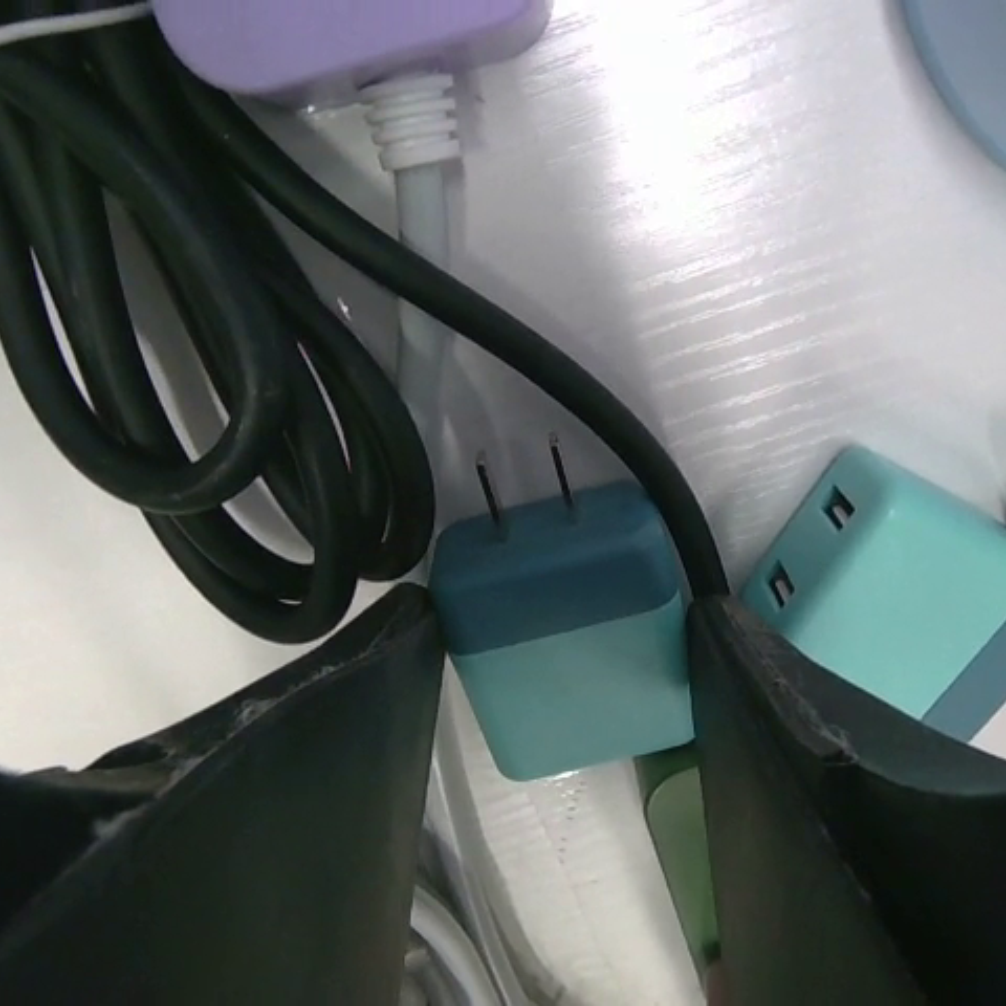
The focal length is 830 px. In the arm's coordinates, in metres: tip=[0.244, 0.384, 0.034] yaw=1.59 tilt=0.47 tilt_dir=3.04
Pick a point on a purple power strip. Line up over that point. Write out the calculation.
Purple power strip: at (281, 51)
Where the gripper would land: (567, 599)
Error right in the picture ≈ -0.035 m
Error up in the picture ≈ 0.087 m
Picture right, in the arm's axes = (cos(yaw), sin(yaw)) = (cos(1.59), sin(1.59)) = (-0.019, 1.000)
Picture up, in the arm's axes = (-sin(yaw), cos(yaw)) = (-1.000, -0.019)
Move = error right × picture right + error up × picture up = -0.035 × (-0.019, 1.000) + 0.087 × (-1.000, -0.019) = (-0.086, -0.037) m
Goal = tip + move = (0.244, 0.384) + (-0.086, -0.037) = (0.158, 0.347) m
Length of the move = √((-0.086)² + (-0.037)²) = 0.094 m
Lined up already (within 0.02 m)? 0.094 ≥ 0.02, so no
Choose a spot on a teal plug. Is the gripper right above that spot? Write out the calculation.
Teal plug: at (895, 585)
Where the gripper would land: (567, 599)
Error right in the picture ≈ 0.056 m
Error up in the picture ≈ 0.008 m
Picture right, in the arm's axes = (cos(yaw), sin(yaw)) = (cos(1.59), sin(1.59)) = (-0.019, 1.000)
Picture up, in the arm's axes = (-sin(yaw), cos(yaw)) = (-1.000, -0.019)
Move = error right × picture right + error up × picture up = 0.056 × (-0.019, 1.000) + 0.008 × (-1.000, -0.019) = (-0.009, 0.056) m
Goal = tip + move = (0.244, 0.384) + (-0.009, 0.056) = (0.235, 0.440) m
Length of the move = √((-0.009)² + 0.056²) = 0.057 m
Lined up (within 0.02 m)? 0.057 ≥ 0.02, so no
